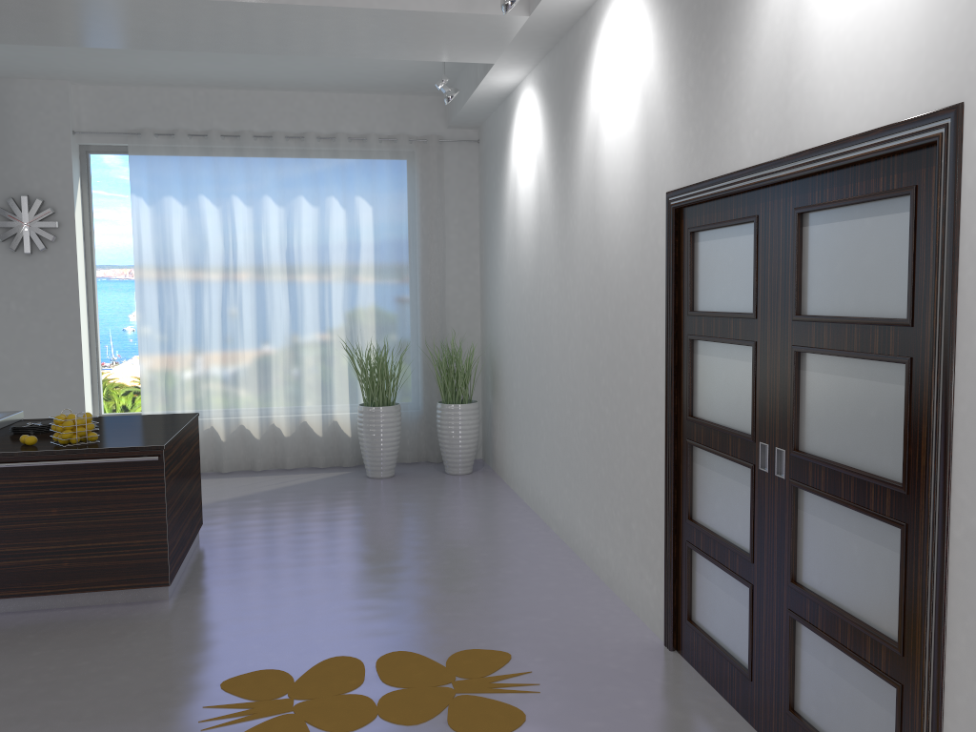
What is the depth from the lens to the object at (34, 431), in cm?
497.5
